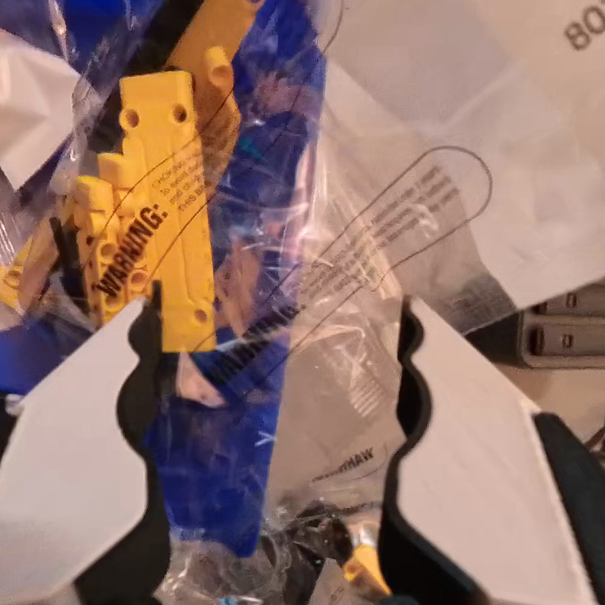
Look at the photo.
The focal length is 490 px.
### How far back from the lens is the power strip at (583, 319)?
241 mm

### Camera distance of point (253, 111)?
139 mm

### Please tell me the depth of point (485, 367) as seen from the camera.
104 mm

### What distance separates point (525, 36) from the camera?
113 mm

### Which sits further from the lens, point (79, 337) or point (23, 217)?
point (23, 217)

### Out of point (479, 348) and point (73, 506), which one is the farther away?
point (479, 348)

